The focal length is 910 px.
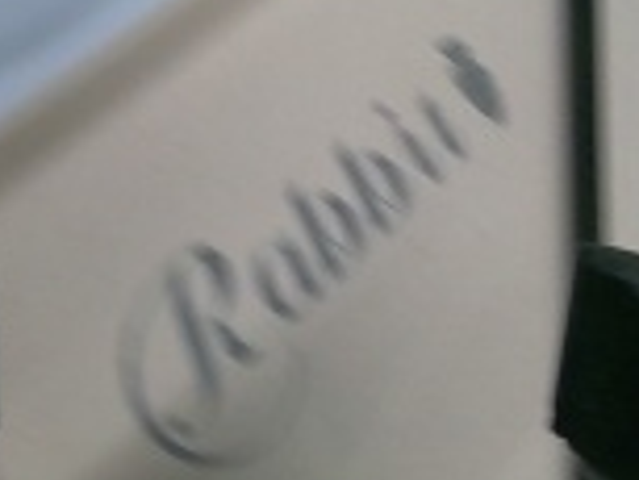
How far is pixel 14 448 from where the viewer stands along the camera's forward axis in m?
0.14

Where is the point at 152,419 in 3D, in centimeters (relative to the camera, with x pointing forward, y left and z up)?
(14.6, 2.8, -2.9)

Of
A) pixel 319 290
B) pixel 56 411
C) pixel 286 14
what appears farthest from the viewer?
pixel 286 14

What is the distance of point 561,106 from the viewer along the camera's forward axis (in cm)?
19.5

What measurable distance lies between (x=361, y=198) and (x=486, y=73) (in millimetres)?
43

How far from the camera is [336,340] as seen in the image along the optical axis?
0.16m

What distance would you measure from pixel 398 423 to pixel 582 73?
0.09 m

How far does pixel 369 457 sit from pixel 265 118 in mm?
67

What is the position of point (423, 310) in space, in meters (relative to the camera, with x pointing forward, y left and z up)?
(0.167, -0.018, -0.013)

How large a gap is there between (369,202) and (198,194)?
0.03 m

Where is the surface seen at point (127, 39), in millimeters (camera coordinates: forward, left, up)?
(167, 36, 38)

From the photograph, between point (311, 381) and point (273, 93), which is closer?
point (311, 381)

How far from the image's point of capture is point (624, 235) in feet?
0.61

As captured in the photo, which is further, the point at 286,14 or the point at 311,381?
the point at 286,14

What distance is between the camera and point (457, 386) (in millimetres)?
163

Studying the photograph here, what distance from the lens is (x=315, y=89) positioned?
0.18 meters

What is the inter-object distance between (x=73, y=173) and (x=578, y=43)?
0.11m

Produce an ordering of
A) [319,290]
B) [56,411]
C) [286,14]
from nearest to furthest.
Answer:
1. [56,411]
2. [319,290]
3. [286,14]

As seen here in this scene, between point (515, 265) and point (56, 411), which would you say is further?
point (515, 265)

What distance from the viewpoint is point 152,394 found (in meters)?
0.15

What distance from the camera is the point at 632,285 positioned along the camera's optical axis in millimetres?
90

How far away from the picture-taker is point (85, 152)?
0.16 metres
